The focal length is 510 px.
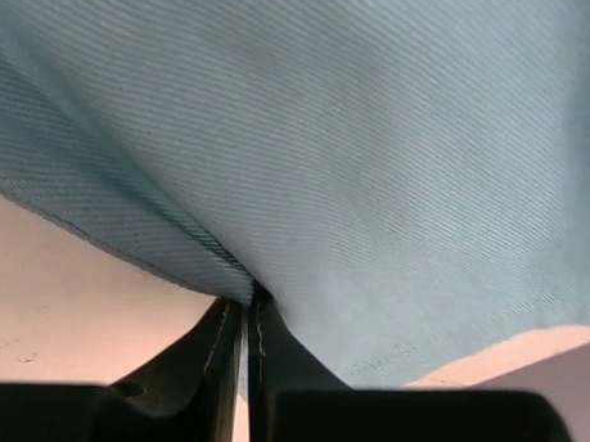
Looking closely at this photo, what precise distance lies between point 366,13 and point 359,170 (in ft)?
0.139

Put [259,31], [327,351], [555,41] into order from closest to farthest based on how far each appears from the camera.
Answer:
1. [259,31]
2. [555,41]
3. [327,351]

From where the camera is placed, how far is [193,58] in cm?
10.1

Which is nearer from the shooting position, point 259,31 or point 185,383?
point 185,383

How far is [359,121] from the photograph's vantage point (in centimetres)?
12.4

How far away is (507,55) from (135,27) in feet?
0.276

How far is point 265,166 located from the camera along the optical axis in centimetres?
12.4

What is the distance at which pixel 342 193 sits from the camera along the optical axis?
13.9cm

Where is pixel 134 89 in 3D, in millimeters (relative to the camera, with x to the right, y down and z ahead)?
(-32, -27, 101)

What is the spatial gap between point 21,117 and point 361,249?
10.0 centimetres

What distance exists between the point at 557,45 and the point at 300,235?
7.9 centimetres

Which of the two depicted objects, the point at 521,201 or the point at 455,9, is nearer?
the point at 455,9

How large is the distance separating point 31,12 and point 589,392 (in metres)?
0.307

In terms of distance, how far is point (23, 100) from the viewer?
0.102 m

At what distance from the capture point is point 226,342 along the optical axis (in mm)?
96

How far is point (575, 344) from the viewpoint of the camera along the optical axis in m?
0.265

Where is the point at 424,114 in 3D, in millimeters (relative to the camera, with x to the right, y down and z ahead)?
(32, -26, 127)

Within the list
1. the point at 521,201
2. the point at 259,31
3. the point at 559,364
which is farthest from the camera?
the point at 559,364

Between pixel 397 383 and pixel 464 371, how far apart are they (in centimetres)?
4.0

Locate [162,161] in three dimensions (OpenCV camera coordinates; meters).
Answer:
(-0.030, -0.014, 0.114)

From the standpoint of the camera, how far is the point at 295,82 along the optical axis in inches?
4.40

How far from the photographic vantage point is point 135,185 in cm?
12.3
